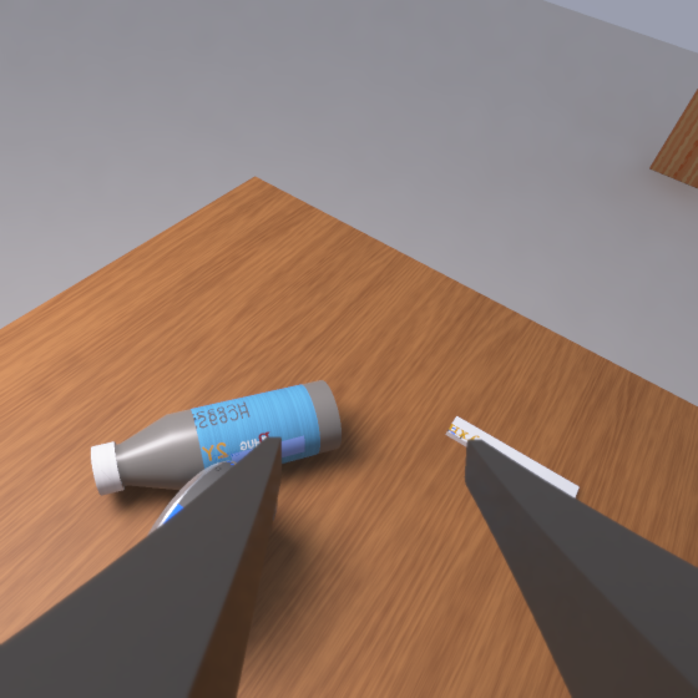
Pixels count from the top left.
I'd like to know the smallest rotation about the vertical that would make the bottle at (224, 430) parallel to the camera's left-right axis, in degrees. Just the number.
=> 21
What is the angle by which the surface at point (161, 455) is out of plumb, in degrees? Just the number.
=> 53
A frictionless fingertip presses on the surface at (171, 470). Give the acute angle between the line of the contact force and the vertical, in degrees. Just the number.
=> 60
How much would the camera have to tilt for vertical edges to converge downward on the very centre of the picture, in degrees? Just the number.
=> 41
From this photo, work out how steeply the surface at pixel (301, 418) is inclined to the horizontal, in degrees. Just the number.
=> 27
